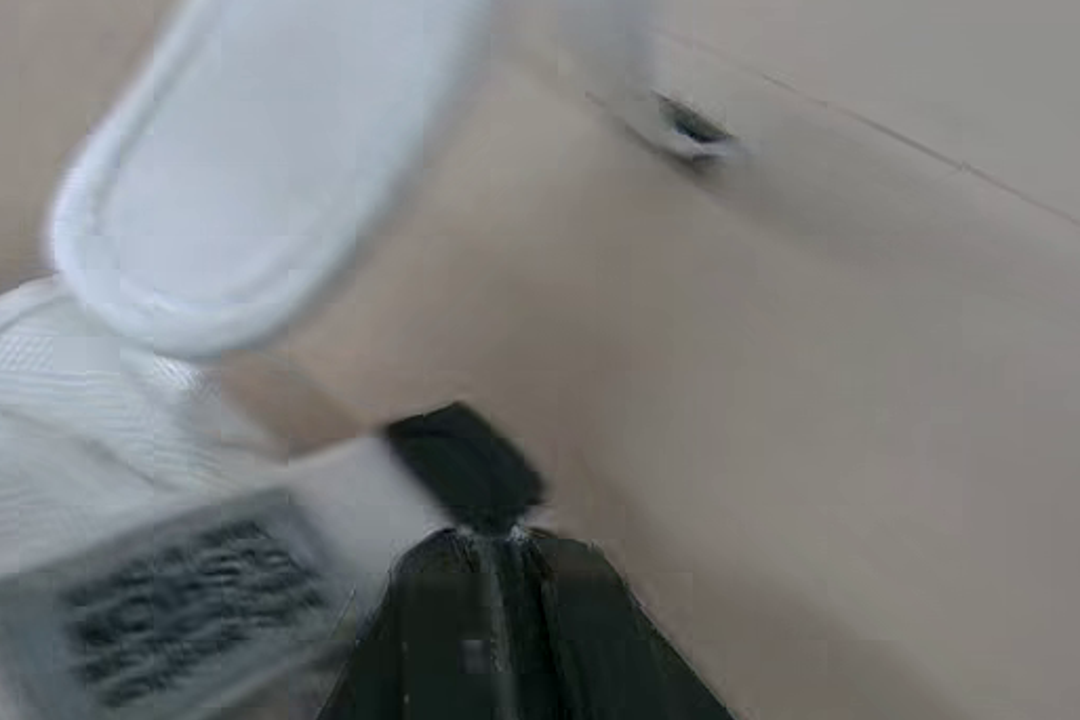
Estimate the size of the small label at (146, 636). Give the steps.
True size ≈ 3.1 cm
Opposite edges: (19, 685), (336, 565)
Size in the image = √((336 - 19)² + (685 - 565)²) = 339 px
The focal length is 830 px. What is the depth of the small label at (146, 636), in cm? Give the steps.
Distance = focal length · true size / size in the image = 830 · 3.1 / 339 = 7.6 cm
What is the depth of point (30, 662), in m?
0.07
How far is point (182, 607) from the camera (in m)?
0.07
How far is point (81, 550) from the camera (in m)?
0.07
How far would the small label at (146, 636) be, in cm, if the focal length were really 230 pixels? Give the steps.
Distance = focal length · true size / size in the image = 230 · 3.1 / 339 = 2.1 cm
